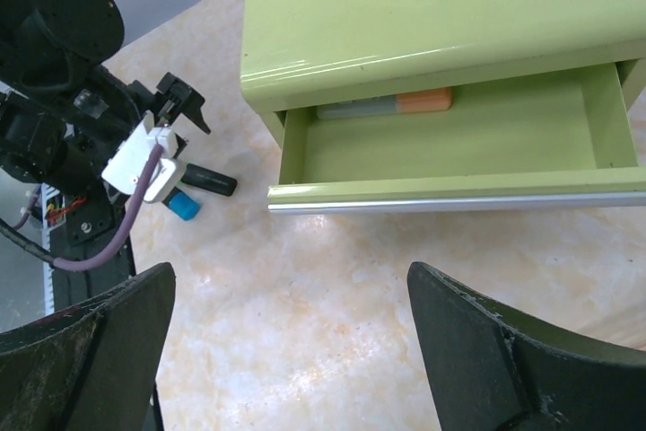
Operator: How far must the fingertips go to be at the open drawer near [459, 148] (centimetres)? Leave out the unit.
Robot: 23.3
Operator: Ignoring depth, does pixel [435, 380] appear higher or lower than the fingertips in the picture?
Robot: lower
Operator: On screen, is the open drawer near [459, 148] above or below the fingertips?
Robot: above
